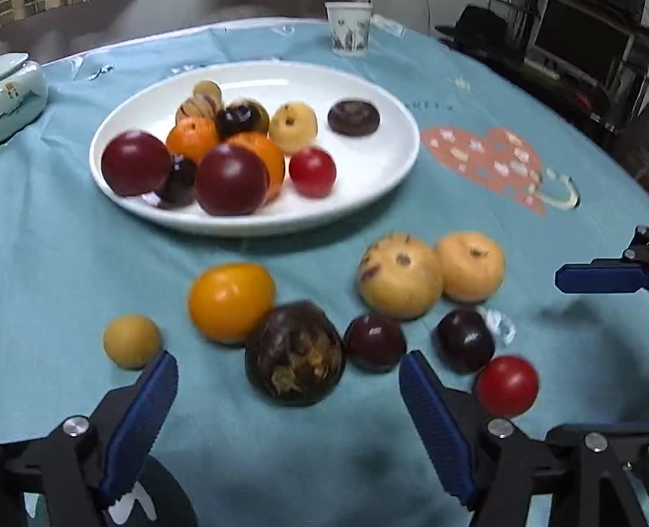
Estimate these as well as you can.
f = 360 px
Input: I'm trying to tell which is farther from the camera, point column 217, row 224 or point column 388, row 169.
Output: Point column 388, row 169.
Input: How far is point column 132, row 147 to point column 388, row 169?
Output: 172mm.
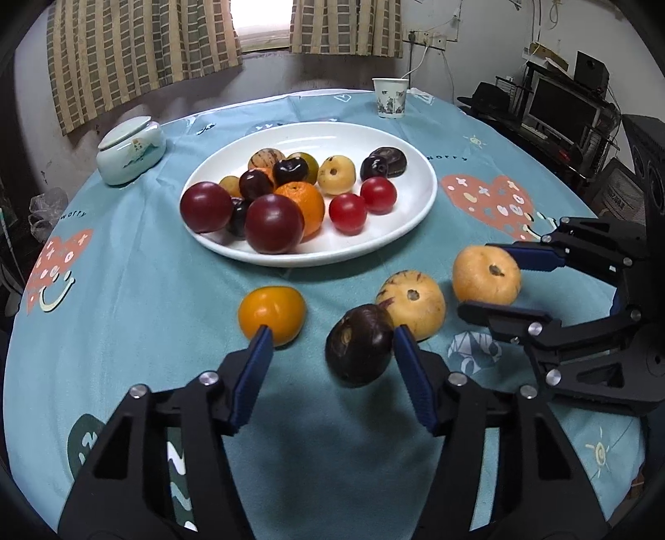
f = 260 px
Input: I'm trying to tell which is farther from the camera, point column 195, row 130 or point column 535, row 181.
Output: Point column 195, row 130.
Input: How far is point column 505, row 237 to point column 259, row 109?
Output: 521mm.
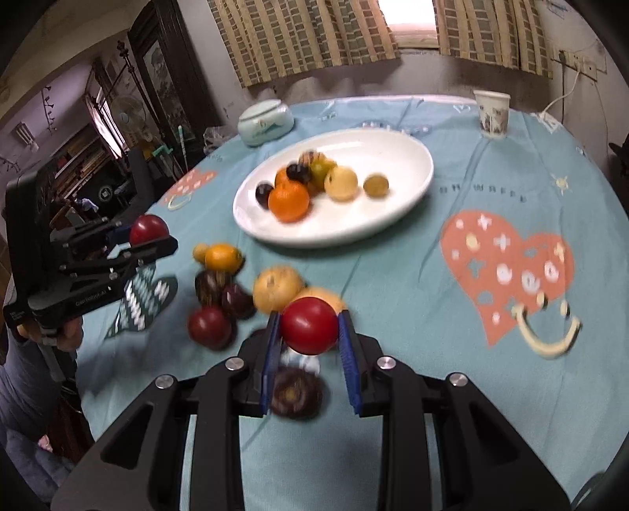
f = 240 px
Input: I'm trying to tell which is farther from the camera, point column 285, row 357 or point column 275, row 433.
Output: Point column 285, row 357.
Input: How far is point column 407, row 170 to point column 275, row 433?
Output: 308mm.
